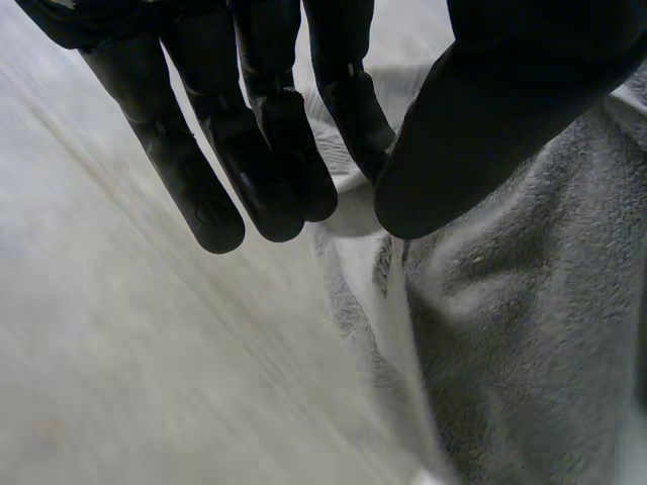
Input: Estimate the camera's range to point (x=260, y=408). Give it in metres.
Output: 0.57 m
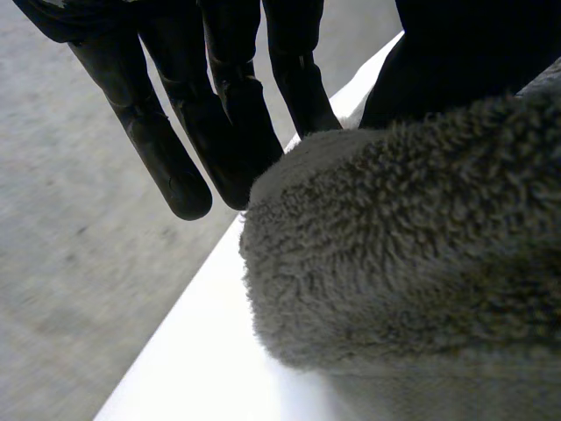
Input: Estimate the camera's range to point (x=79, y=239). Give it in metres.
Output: 0.47 m
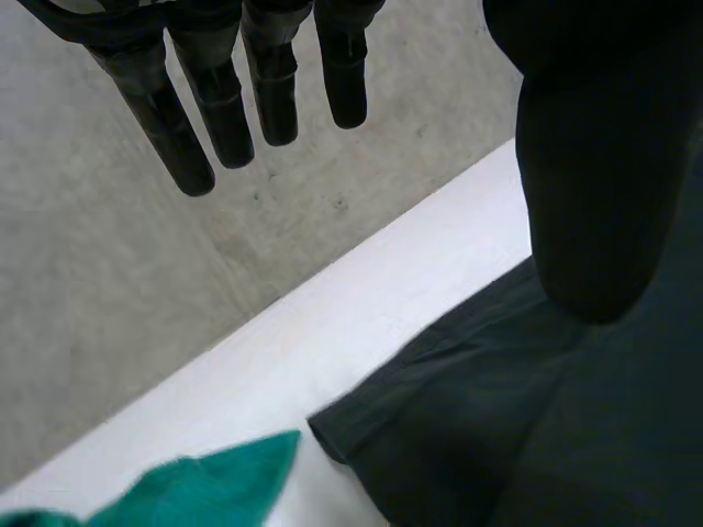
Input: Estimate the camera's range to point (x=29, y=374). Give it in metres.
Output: 0.52 m
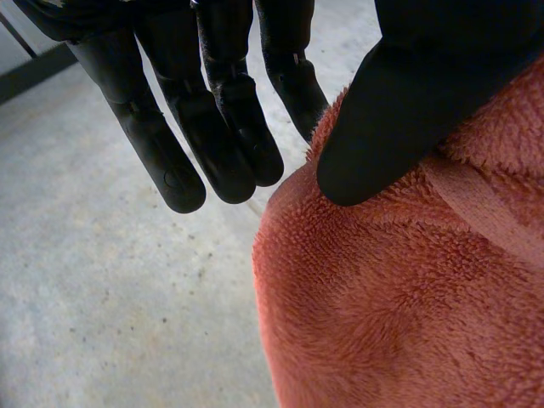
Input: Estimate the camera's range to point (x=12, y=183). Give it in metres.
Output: 0.90 m
